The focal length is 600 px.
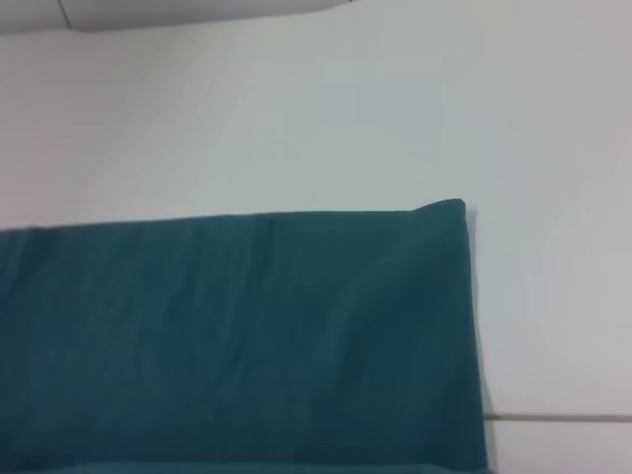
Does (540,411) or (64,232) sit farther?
(64,232)

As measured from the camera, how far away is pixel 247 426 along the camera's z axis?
34.0 centimetres

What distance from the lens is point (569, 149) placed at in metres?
0.489

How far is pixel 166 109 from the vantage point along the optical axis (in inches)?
25.02

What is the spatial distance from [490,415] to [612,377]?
0.072 metres

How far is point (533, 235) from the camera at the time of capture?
16.61 inches

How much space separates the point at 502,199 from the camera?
455 mm

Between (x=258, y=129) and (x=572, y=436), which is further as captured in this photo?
(x=258, y=129)

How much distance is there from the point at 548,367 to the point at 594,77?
34.0 cm

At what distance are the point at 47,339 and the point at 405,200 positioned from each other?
0.904ft

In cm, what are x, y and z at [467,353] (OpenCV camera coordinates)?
(8.6, 6.7, 35.6)

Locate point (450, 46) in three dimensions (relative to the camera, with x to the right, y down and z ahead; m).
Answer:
(0.140, -0.209, 0.651)

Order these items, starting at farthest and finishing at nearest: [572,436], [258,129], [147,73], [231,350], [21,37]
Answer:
[21,37] → [147,73] → [258,129] → [231,350] → [572,436]

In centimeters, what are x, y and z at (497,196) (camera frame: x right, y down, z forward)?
(13.4, -3.4, 45.9)

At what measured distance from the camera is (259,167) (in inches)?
20.89

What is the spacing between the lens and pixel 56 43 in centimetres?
81.1

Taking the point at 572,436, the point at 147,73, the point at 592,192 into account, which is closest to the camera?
the point at 572,436

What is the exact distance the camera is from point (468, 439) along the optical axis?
31.6cm

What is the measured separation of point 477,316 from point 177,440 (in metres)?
0.194

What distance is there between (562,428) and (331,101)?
38.8 centimetres

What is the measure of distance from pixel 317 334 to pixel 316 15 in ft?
1.695

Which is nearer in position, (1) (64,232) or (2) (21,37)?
(1) (64,232)

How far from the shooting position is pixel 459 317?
1.232ft
